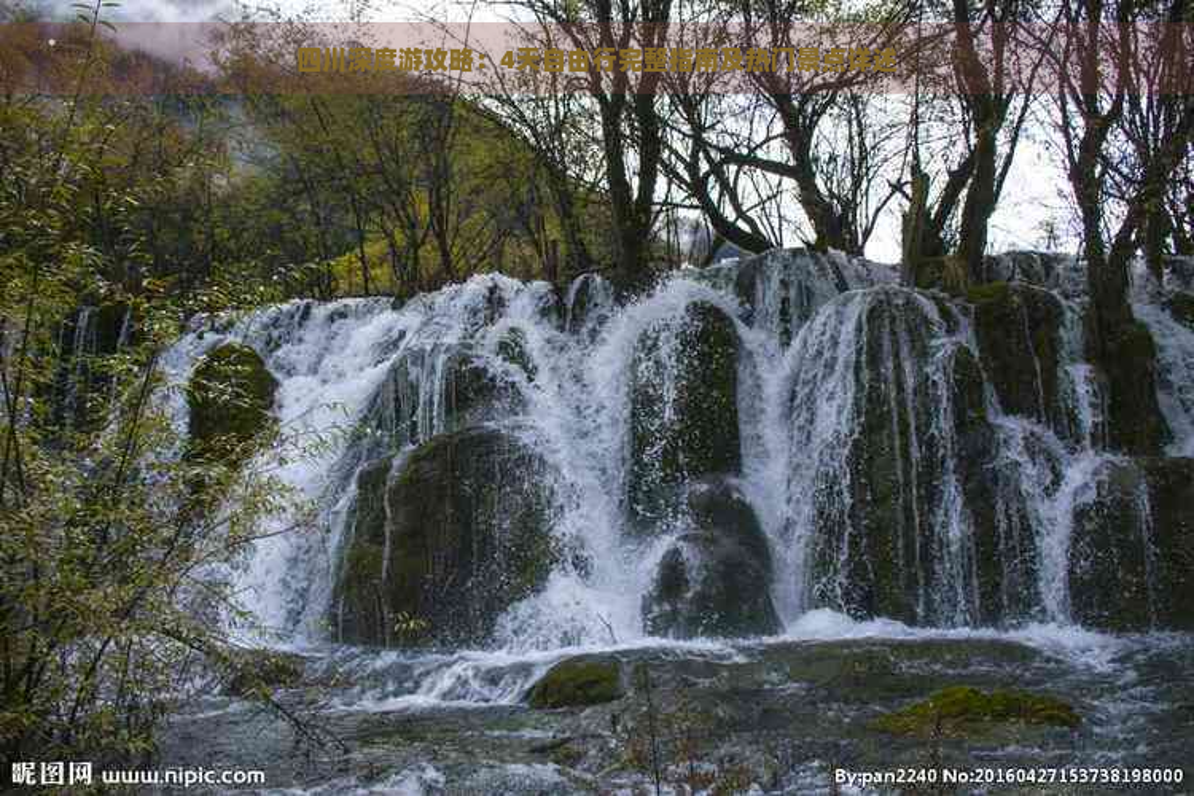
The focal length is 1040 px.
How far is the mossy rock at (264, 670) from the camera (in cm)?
517.2
